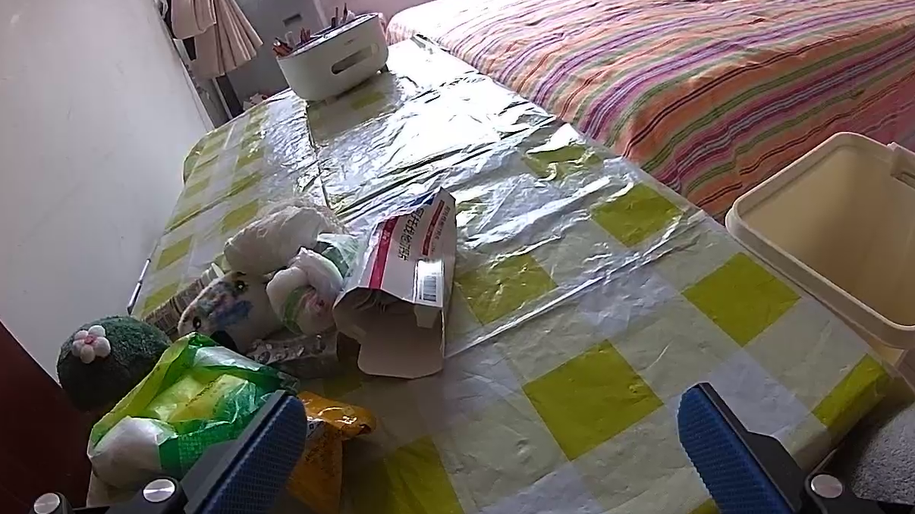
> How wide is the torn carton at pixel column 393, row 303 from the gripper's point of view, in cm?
6.3 centimeters.
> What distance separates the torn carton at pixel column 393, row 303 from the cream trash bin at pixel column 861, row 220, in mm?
434 millimeters.
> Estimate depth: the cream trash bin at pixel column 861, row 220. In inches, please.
13.9 inches.
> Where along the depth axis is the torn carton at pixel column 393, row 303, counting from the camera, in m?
0.279 meters.
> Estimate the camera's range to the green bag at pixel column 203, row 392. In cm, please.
22.5 centimeters.
